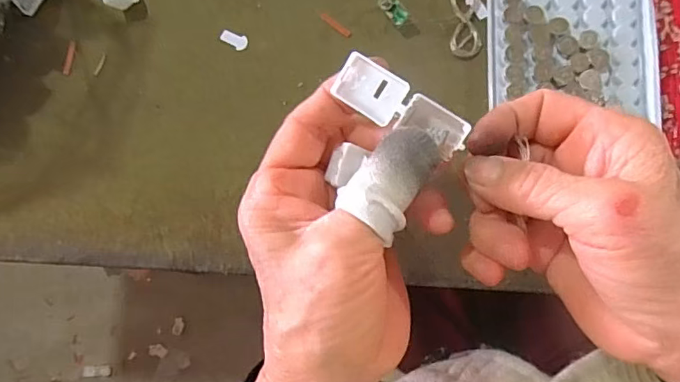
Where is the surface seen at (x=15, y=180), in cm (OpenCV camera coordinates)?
(-20.3, -0.7, 32.0)

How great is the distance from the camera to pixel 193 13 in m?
0.321

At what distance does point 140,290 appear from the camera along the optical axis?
1.032 meters

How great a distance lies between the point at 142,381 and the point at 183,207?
2.823 ft

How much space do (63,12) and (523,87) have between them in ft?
0.951

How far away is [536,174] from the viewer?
0.643ft

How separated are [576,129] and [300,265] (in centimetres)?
12.5

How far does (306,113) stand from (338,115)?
0.045 ft

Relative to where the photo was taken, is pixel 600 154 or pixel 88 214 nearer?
pixel 600 154

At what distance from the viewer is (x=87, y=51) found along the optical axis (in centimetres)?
32.5

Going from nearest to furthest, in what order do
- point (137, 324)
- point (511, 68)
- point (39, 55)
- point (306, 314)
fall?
point (306, 314) < point (511, 68) < point (39, 55) < point (137, 324)

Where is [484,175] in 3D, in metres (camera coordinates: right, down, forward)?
(0.060, -0.007, 0.212)

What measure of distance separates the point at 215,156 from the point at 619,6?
0.829 ft

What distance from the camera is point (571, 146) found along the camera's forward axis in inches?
8.33

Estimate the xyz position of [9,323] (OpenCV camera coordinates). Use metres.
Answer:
(-0.671, 0.269, 1.033)

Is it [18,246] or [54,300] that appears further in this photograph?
[54,300]

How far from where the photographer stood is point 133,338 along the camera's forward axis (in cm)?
102.6

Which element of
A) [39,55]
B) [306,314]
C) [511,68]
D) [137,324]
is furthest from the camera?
[137,324]

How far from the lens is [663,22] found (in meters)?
0.287

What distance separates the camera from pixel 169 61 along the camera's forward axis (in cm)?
31.8

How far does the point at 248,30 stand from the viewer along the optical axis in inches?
12.44

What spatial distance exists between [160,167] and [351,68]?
0.525ft

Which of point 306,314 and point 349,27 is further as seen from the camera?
point 349,27
